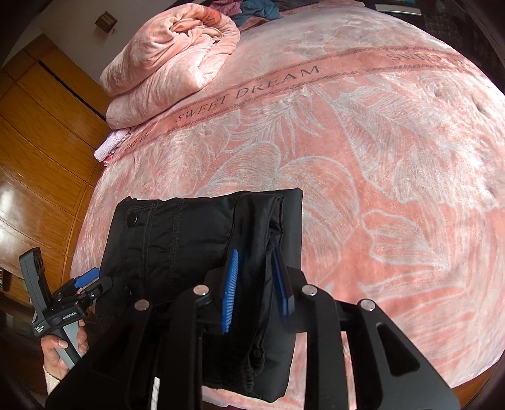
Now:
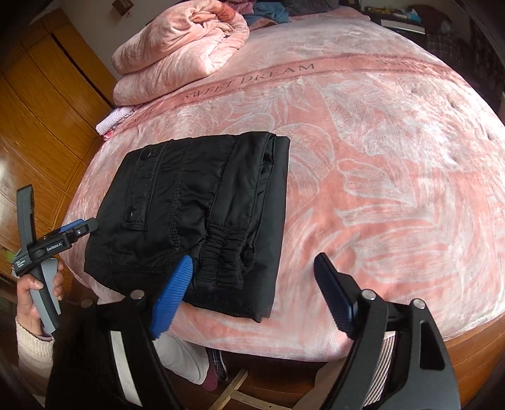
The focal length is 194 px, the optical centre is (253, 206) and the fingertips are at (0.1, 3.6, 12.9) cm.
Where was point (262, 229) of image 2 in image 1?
[271, 324]
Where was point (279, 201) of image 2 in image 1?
[292, 278]
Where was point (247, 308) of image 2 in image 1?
[261, 396]
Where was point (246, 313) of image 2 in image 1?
[260, 398]
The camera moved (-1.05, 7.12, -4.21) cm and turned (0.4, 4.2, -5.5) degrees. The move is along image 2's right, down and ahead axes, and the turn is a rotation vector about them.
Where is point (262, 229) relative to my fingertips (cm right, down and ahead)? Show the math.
Same point in image 1: (271, 324)
Lens distortion: too large to triangulate
Estimated depth ≈ 16.3 cm
Right of the camera = (x - centre x) · depth / focal length = (262 - 253) · 16.3 / 194 = 0.8 cm
Down from the camera = (y - centre y) · depth / focal length = (229 - 206) · 16.3 / 194 = 1.9 cm
Offset = (right, down, depth) - fingertips = (0.8, 1.9, 16.3) - (0.1, 3.6, 12.9) = (0.7, -1.7, 3.4) cm
Between the fingers? no
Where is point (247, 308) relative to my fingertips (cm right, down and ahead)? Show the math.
Same point in image 1: (261, 396)
Lens distortion: too large to triangulate
Estimated depth ≈ 13.8 cm
Right of the camera ≈ -0.5 cm
Down from the camera ≈ 8.1 cm
Offset = (right, down, depth) - fingertips = (-0.5, 8.1, 13.8) - (0.1, 3.6, 12.9) = (-0.6, 4.5, 0.9) cm
Between the fingers? no
